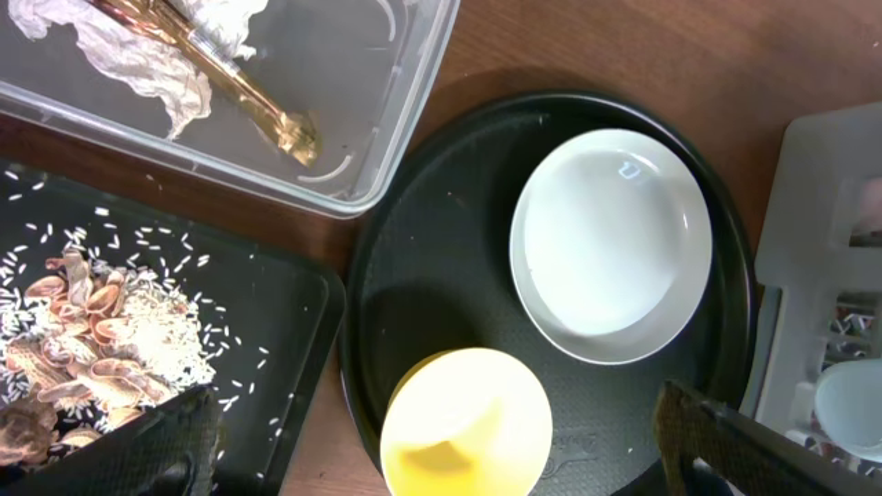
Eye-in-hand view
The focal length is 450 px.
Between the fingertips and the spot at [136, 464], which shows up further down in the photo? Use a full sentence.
The spot at [136, 464] is further down in the photo.
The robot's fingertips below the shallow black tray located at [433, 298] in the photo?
Yes.
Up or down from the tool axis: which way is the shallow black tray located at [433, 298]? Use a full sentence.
In the gripper's own frame, the vertical direction toward the shallow black tray located at [433, 298] is down.
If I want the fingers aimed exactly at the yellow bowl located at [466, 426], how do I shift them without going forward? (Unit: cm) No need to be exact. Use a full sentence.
Before approaching the yellow bowl located at [466, 426], the arm must first move 2 cm right and 20 cm down.
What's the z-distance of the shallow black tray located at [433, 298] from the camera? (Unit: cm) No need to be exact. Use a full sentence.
From the lens, the shallow black tray located at [433, 298] is about 34 cm away.
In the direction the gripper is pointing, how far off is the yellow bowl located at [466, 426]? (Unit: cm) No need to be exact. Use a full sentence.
Counting only the direction the gripper points, the yellow bowl located at [466, 426] is ahead of the jaw tips by 18 cm.
